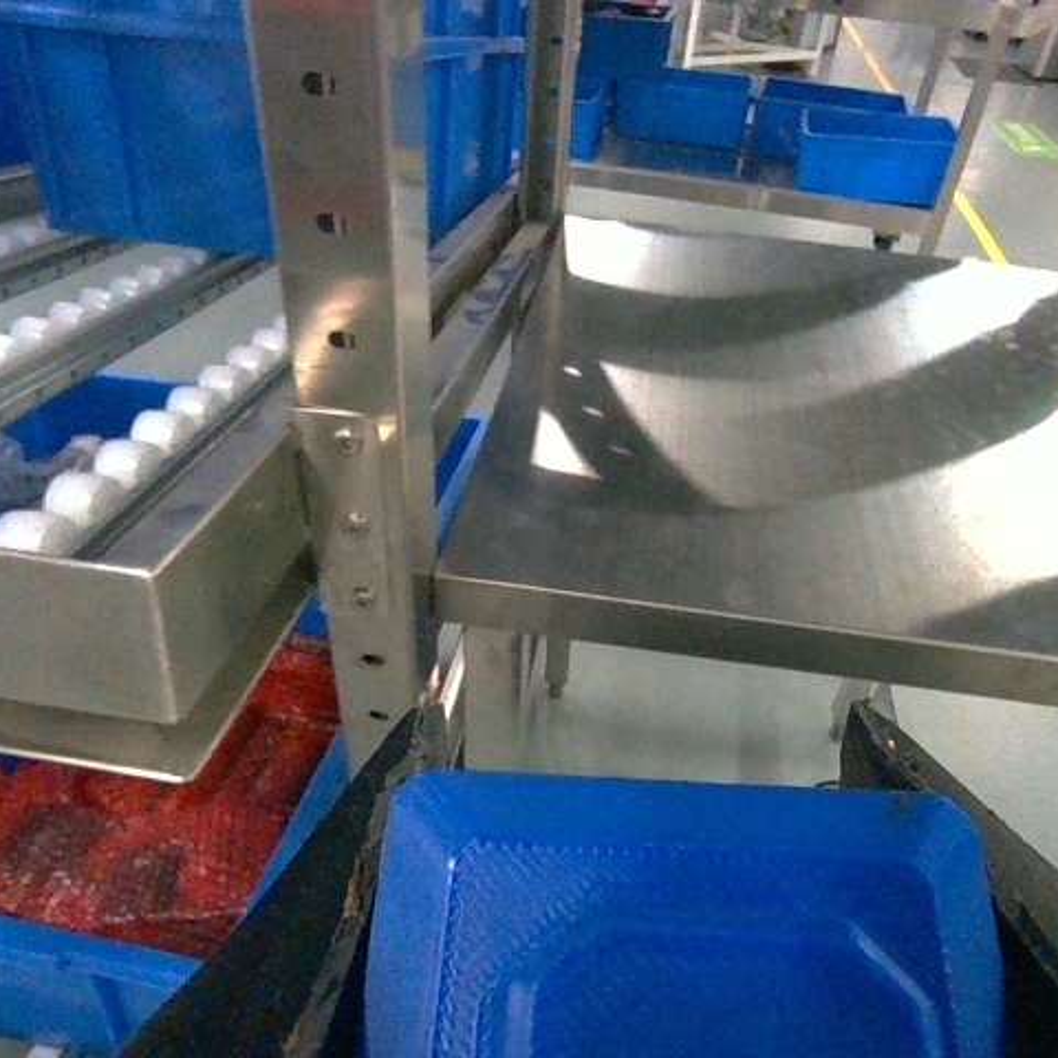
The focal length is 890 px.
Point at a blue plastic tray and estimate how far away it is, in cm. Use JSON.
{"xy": [563, 915], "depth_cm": 6.0}
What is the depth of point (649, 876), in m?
0.062
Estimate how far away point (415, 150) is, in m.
0.345
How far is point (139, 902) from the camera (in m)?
0.698
